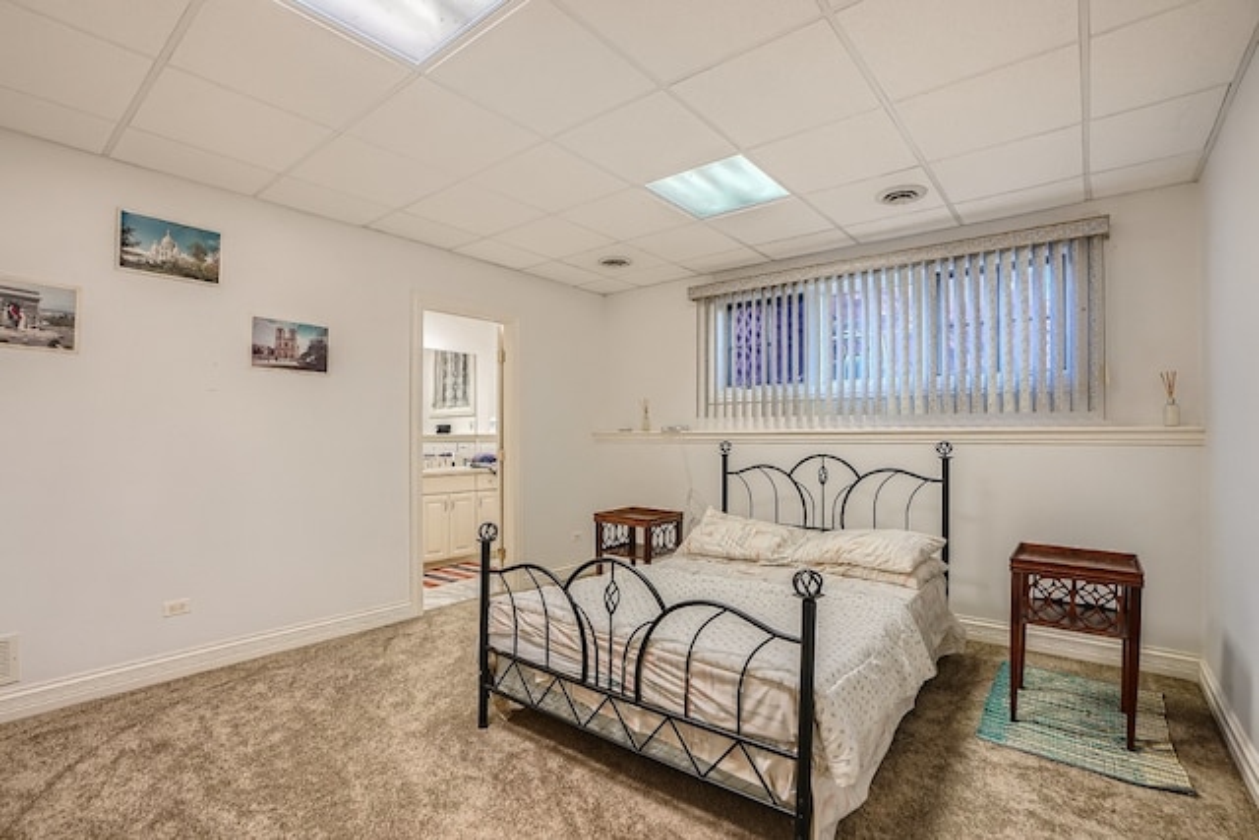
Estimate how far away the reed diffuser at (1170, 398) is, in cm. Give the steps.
Opposite edges: (1168, 369), (1170, 426)
Actual span ≈ 30.3 cm
Apparent span = √((1170 − 1168)² + (426 − 369)²) = 57 px
Focal length ≈ 600 px
Depth = focal length × actual span ÷ apparent span = 600 × 30.3 ÷ 57 = 318.9 cm
